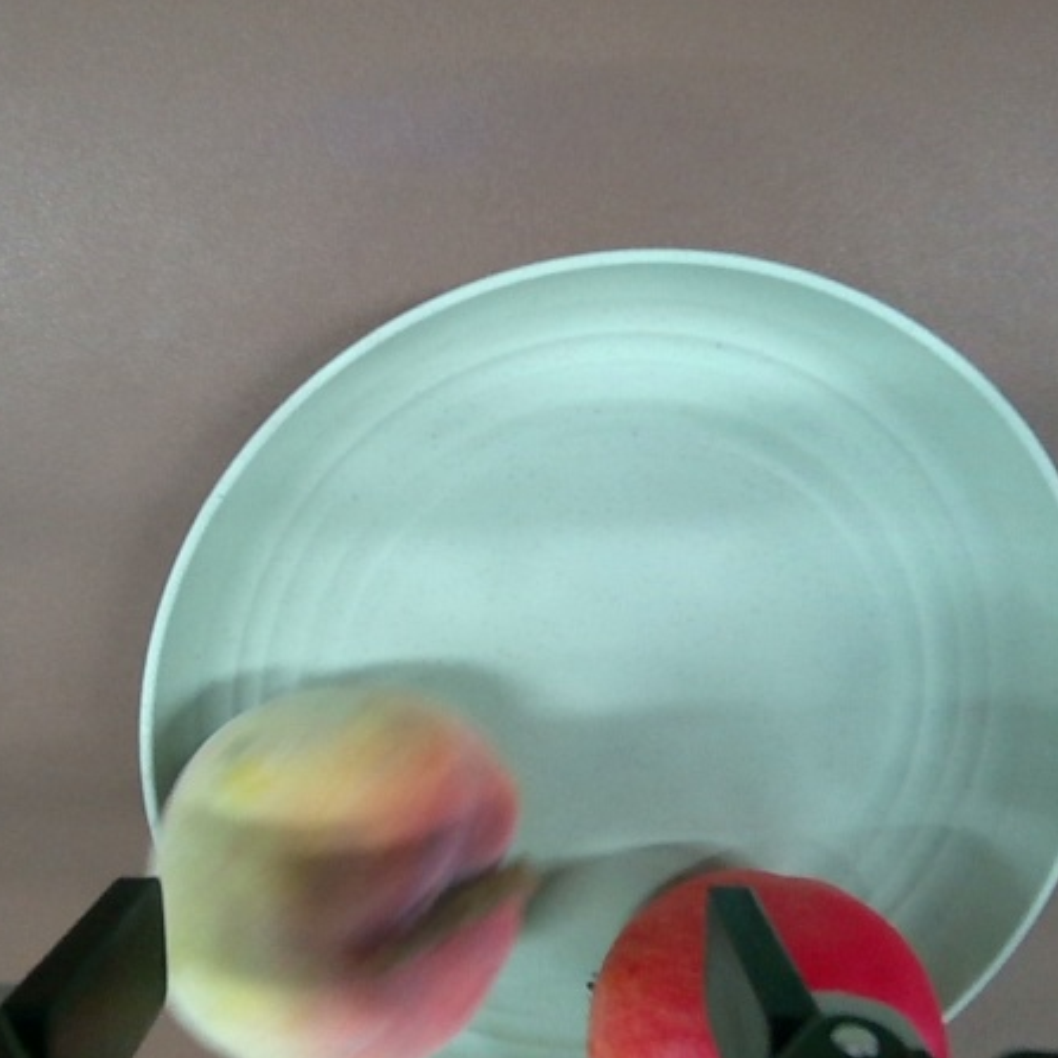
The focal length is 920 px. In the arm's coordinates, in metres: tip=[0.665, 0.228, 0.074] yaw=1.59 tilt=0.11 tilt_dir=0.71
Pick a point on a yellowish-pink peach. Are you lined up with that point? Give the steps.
Yellowish-pink peach: pixel (333, 883)
Going straight down, the gripper lands at: (441, 820)
Gap right in the image ~ -0.021 m
Gap up in the image ~ -0.007 m
Image right, in the arm's axes = (cos(yaw), sin(yaw)) = (cos(1.59), sin(1.59)) = (-0.019, 1.000)
Image up, in the arm's axes = (-sin(yaw), cos(yaw)) = (-1.000, -0.019)
Move = gap right * image right + gap up * image up = -0.021 * (-0.019, 1.000) + (-0.007) * (-1.000, -0.019) = (0.007, -0.021) m
New position = tip + move = (0.665, 0.228) + (0.007, -0.021) = (0.672, 0.207) m
Distance to move = sqrt(0.007**2 + (-0.021)**2) = 0.022 m
Lined up (within 0.02 m)? 0.022 >= 0.02, so no
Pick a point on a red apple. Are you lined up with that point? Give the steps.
Red apple: pixel (655, 1040)
Going straight down, the gripper lands at: (441, 820)
Gap right in the image ~ 0.045 m
Gap up in the image ~ -0.048 m
Image right, in the arm's axes = (cos(yaw), sin(yaw)) = (cos(1.59), sin(1.59)) = (-0.019, 1.000)
Image up, in the arm's axes = (-sin(yaw), cos(yaw)) = (-1.000, -0.019)
Move = gap right * image right + gap up * image up = 0.045 * (-0.019, 1.000) + (-0.048) * (-1.000, -0.019) = (0.047, 0.046) m
New position = tip + move = (0.665, 0.228) + (0.047, 0.046) = (0.712, 0.274) m
Distance to move = sqrt(0.047**2 + 0.046**2) = 0.066 m
Lined up (within 0.02 m)? 0.066 >= 0.02, so no
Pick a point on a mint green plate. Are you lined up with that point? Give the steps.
Mint green plate: pixel (691, 587)
Going straight down, the gripper lands at: (441, 820)
Gap right in the image ~ 0.065 m
Gap up in the image ~ 0.040 m
Image right, in the arm's axes = (cos(yaw), sin(yaw)) = (cos(1.59), sin(1.59)) = (-0.019, 1.000)
Image up, in the arm's axes = (-sin(yaw), cos(yaw)) = (-1.000, -0.019)
Move = gap right * image right + gap up * image up = 0.065 * (-0.019, 1.000) + 0.040 * (-1.000, -0.019) = (-0.041, 0.064) m
New position = tip + move = (0.665, 0.228) + (-0.041, 0.064) = (0.624, 0.292) m
Distance to move = sqrt((-0.041)**2 + 0.064**2) = 0.076 m
Lined up (within 0.02 m)? 0.076 >= 0.02, so no
